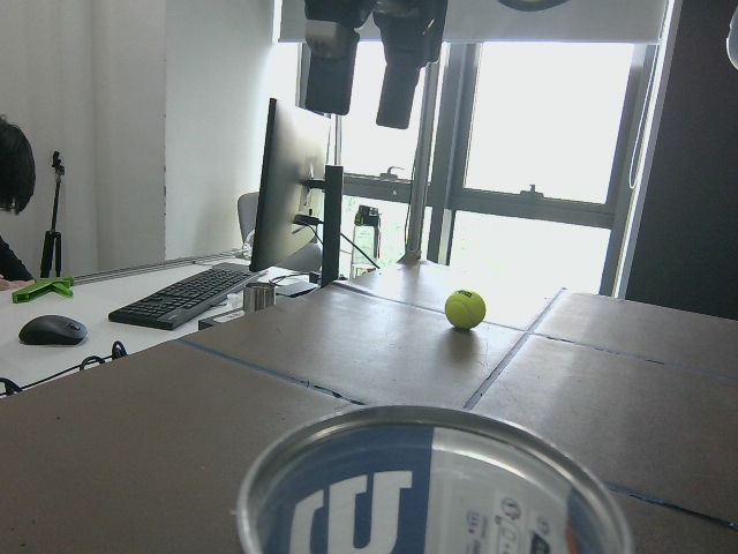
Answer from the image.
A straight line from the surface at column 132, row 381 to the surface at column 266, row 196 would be 46.9 cm long.
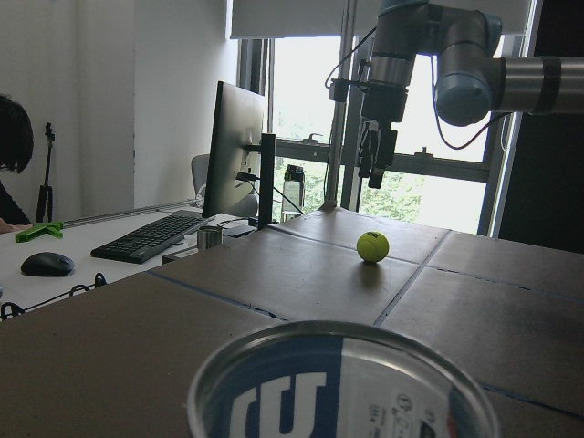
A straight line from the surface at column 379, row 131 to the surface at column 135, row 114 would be 180.4 cm long.
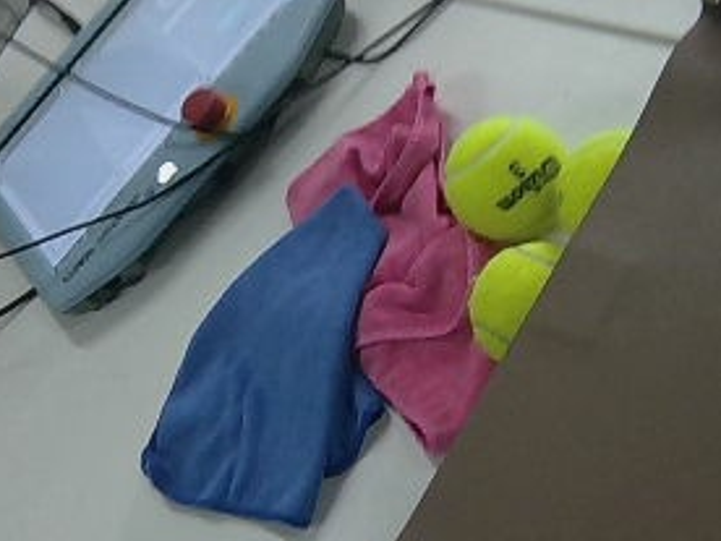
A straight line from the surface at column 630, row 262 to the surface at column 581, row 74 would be 26.3 cm long.
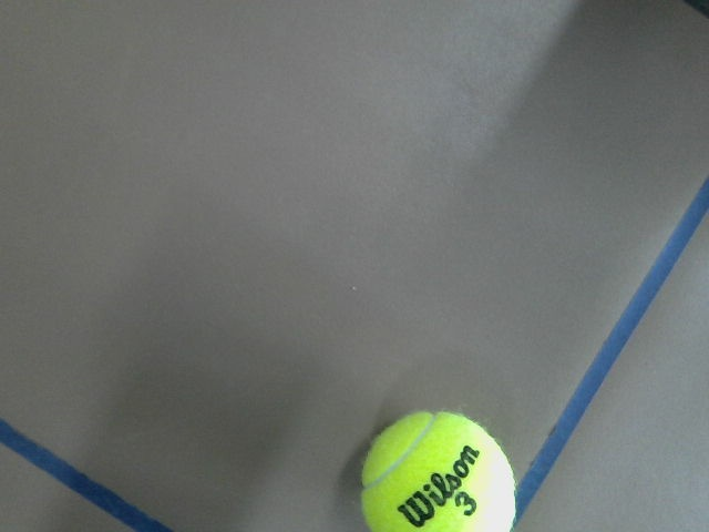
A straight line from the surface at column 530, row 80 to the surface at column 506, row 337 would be 14.3 cm long.
